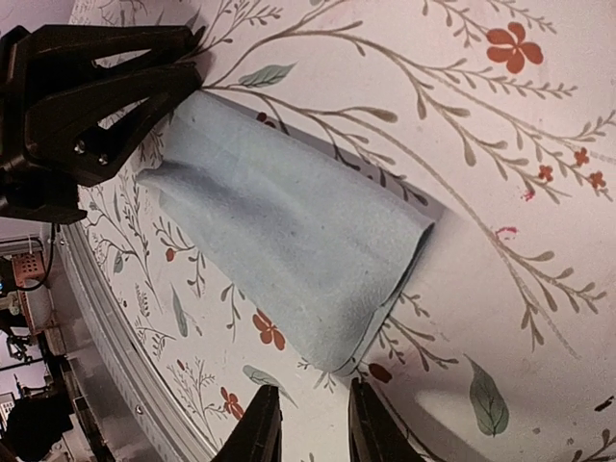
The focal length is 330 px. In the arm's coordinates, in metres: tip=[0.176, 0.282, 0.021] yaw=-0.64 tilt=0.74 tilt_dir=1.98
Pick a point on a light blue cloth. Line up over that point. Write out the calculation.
Light blue cloth: at (318, 244)
Spot straight below the gripper: (340, 377)
Gap right in the image ≈ -0.005 m
Gap up in the image ≈ 0.046 m
Image right, in the arm's axes = (cos(yaw), sin(yaw)) = (cos(-0.64), sin(-0.64)) = (0.802, -0.597)
Image up, in the arm's axes = (-sin(yaw), cos(yaw)) = (0.597, 0.802)
Move = gap right × image right + gap up × image up = -0.005 × (0.802, -0.597) + 0.046 × (0.597, 0.802) = (0.023, 0.040) m
Target = tip + move = (0.176, 0.282) + (0.023, 0.040) = (0.199, 0.322) m
Length of the move = √(0.023² + 0.040²) = 0.046 m
Lined up already (within 0.02 m)? 0.046 ≥ 0.02, so no
